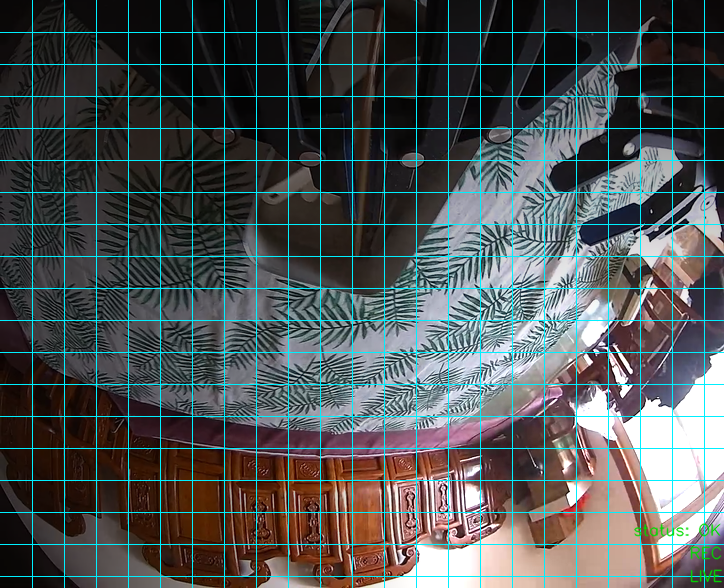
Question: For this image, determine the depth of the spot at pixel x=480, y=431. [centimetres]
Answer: 119.7

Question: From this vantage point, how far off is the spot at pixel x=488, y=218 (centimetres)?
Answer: 26.5

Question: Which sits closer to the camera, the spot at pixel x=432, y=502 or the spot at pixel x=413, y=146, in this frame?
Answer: spot at pixel x=413, y=146

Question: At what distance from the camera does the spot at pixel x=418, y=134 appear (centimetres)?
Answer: 7.1

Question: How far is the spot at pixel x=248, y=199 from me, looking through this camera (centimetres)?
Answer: 21.1

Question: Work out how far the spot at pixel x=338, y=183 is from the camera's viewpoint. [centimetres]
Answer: 9.4

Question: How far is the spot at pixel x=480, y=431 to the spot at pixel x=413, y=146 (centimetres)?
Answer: 150.2

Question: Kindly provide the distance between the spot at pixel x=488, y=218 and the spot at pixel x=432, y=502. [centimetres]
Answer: 146.2

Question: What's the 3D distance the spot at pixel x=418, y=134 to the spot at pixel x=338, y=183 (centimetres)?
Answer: 3.4

